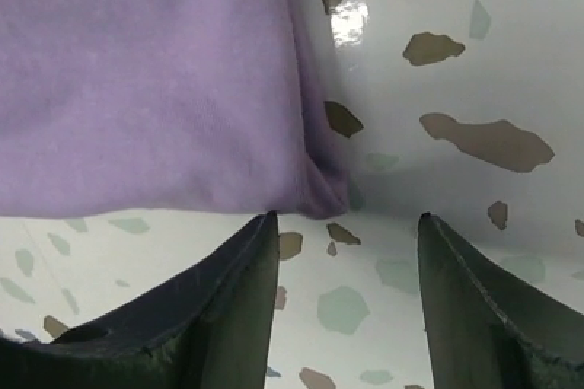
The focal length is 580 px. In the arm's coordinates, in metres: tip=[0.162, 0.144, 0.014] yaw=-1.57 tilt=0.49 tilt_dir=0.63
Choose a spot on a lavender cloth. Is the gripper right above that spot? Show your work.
Lavender cloth: pixel (93, 45)
Going straight down, the gripper lands at: (357, 211)
Gap right in the image ~ -0.063 m
Gap up in the image ~ 0.045 m
Image right, in the arm's axes = (cos(yaw), sin(yaw)) = (cos(-1.57), sin(-1.57)) = (0.001, -1.000)
Image up, in the arm's axes = (-sin(yaw), cos(yaw)) = (1.000, 0.001)
Move = gap right * image right + gap up * image up = -0.063 * (0.001, -1.000) + 0.045 * (1.000, 0.001) = (0.045, 0.063) m
Target = tip + move = (0.162, 0.144) + (0.045, 0.063) = (0.207, 0.207) m
Distance to move = sqrt(0.045**2 + 0.063**2) = 0.077 m
Lined up (within 0.02 m)? 0.077 >= 0.02, so no
